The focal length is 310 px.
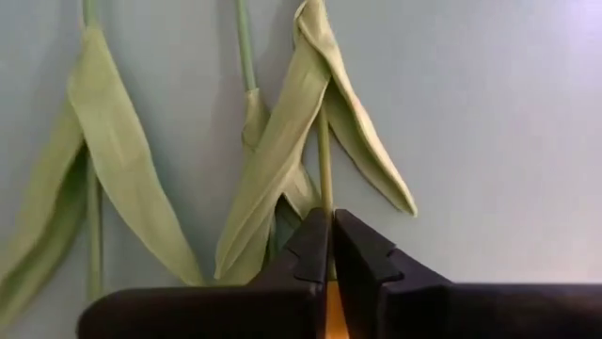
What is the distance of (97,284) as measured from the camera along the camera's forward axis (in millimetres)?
100

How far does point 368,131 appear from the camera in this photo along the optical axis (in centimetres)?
11.3

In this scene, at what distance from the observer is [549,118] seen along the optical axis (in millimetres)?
137

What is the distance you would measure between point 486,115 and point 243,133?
10.4cm

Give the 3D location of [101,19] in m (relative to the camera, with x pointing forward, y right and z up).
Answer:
(0.116, -0.079, 0.058)

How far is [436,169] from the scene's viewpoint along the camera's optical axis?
0.125m

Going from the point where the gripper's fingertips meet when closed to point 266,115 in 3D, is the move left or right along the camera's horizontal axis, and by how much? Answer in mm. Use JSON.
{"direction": "left", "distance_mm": 26}

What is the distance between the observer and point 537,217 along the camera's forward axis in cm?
12.8

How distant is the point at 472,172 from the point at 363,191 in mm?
48

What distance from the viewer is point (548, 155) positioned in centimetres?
13.4

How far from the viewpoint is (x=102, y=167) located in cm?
9.4

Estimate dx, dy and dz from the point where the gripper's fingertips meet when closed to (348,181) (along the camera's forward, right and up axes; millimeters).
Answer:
(10, 6, 14)

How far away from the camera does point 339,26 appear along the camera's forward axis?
0.130 m

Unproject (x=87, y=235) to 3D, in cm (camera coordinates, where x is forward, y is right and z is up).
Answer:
(10.3, -7.4, -2.2)

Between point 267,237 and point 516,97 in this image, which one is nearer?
point 267,237

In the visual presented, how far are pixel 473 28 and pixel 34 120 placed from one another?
18.2 cm

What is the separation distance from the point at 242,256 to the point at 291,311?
0.073 metres

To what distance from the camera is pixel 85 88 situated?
99 mm

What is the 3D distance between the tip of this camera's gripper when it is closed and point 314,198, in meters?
0.012

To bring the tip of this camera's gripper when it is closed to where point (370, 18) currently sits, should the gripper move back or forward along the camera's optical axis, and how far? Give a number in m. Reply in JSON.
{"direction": "forward", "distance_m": 0.023}

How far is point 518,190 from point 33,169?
0.186 m

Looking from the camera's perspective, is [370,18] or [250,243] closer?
[250,243]

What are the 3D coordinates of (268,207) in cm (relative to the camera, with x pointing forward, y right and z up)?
(10.4, -1.3, -1.3)

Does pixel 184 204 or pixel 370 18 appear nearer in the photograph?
pixel 184 204

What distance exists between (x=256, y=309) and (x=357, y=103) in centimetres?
9.1
